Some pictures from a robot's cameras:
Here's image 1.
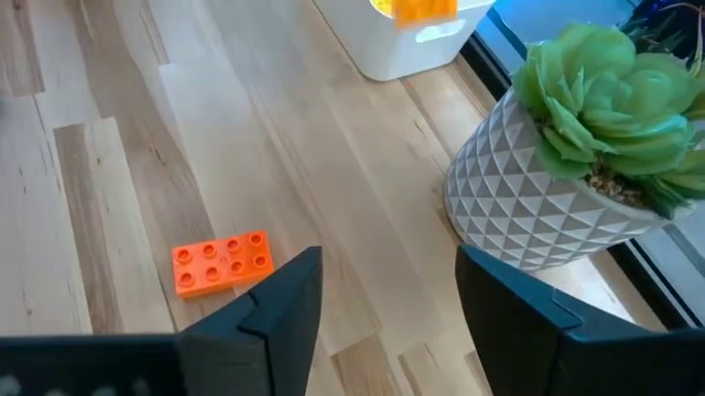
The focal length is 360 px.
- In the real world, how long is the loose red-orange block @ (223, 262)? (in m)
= 0.064
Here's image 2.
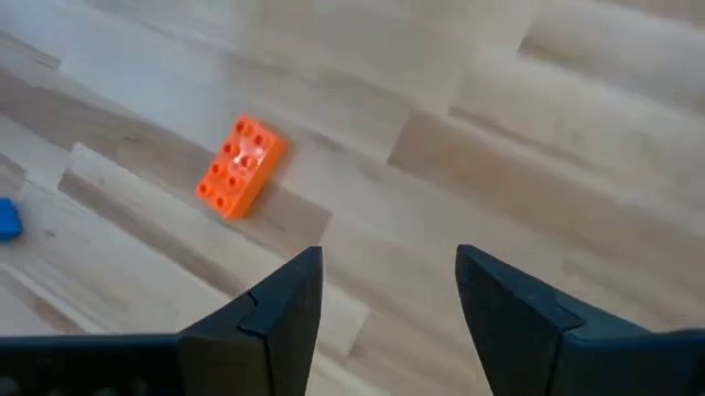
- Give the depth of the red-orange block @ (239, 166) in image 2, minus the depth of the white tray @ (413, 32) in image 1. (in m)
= -0.090
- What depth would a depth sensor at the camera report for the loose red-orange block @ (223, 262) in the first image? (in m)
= 0.243
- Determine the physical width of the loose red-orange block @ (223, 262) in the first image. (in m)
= 0.034
